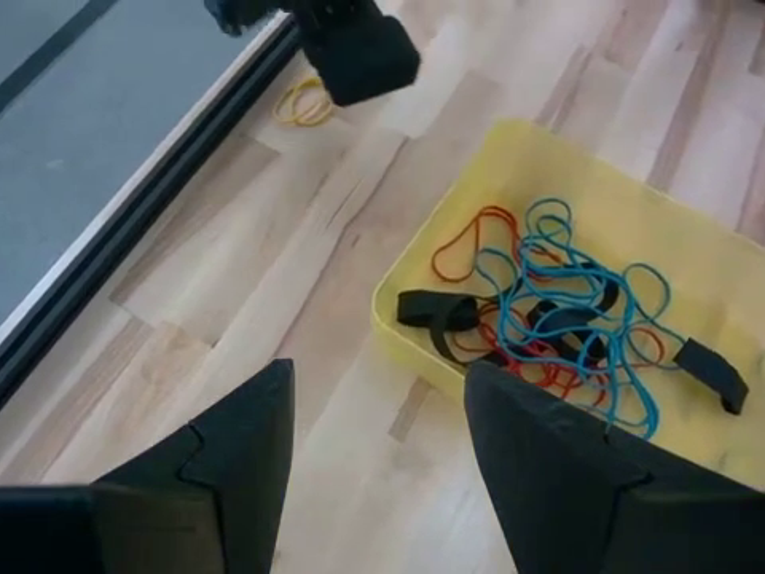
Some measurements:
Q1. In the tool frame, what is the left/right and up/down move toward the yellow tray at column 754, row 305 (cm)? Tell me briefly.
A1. You'd move 29.8 cm to the right and 8.3 cm down.

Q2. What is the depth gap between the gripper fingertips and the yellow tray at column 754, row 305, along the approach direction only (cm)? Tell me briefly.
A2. About 25.5 cm, forward only.

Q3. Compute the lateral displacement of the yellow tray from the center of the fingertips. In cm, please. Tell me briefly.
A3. Just about 29.8 cm to the right.

